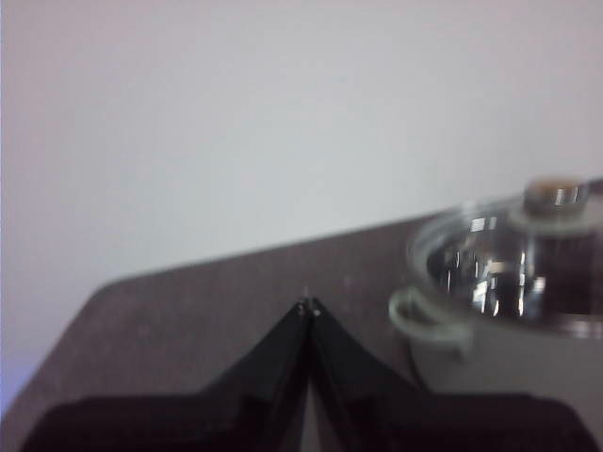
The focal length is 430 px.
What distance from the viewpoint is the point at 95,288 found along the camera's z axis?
0.815m

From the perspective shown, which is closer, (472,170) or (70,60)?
(70,60)

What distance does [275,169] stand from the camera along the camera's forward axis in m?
0.802

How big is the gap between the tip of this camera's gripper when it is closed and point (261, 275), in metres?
0.606

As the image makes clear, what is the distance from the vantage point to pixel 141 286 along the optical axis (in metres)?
0.771

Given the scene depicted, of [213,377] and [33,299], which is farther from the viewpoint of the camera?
[33,299]

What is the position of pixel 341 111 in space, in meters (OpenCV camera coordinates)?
(0.060, -0.210, 0.780)

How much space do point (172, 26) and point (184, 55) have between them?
0.146 feet

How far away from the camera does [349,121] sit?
2.583 feet

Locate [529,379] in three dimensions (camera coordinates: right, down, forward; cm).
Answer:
(15.0, 10.5, 29.3)

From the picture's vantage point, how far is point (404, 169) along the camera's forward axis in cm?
82.8

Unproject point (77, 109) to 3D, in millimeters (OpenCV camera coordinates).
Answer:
(-382, -194, 713)

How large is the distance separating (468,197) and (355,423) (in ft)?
2.809

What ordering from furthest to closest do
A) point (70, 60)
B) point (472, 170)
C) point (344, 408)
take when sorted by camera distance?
point (472, 170) > point (70, 60) > point (344, 408)

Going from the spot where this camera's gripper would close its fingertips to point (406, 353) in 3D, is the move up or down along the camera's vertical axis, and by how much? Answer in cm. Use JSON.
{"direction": "down", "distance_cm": 11.6}

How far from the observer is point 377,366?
9.0 cm

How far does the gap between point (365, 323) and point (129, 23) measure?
590 millimetres

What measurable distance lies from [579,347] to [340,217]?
0.599m

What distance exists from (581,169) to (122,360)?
35.17 inches

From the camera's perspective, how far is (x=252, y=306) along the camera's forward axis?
637mm

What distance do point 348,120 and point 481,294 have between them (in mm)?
444

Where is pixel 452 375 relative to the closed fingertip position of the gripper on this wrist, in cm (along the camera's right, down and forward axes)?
(11.5, 9.1, 20.8)

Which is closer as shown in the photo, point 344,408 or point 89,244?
point 344,408

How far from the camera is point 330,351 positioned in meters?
0.096

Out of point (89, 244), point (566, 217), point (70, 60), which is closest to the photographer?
point (566, 217)

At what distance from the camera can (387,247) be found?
741 mm

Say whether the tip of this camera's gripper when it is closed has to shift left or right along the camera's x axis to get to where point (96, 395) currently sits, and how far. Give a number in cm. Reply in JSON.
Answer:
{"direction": "left", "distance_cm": 25.0}
